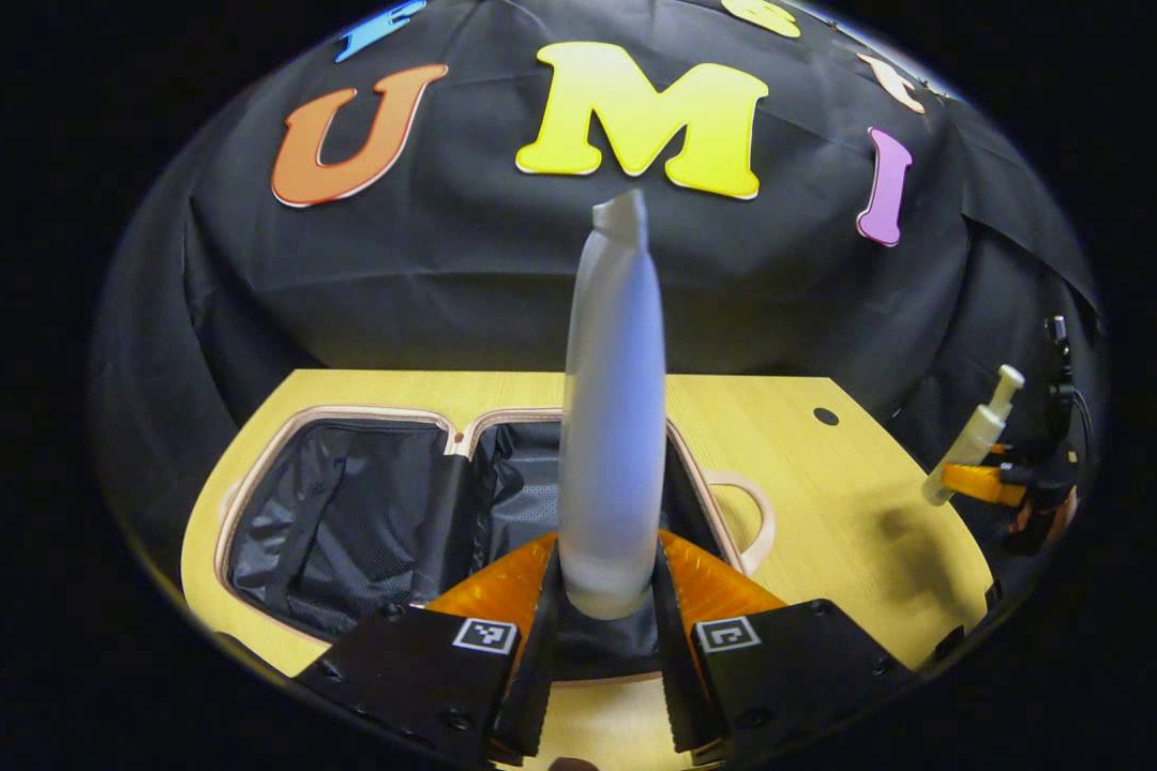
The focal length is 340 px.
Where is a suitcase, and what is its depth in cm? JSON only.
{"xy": [358, 514], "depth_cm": 21.2}
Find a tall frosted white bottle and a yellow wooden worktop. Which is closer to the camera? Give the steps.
Tall frosted white bottle: pixel (613, 428), depth ≈ 8.7 cm
Yellow wooden worktop: pixel (851, 503), depth ≈ 35.1 cm
Depths: 8.7 < 35.1
Closer: tall frosted white bottle
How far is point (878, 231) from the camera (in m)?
0.420
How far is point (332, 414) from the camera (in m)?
0.283
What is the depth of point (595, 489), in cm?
9.1
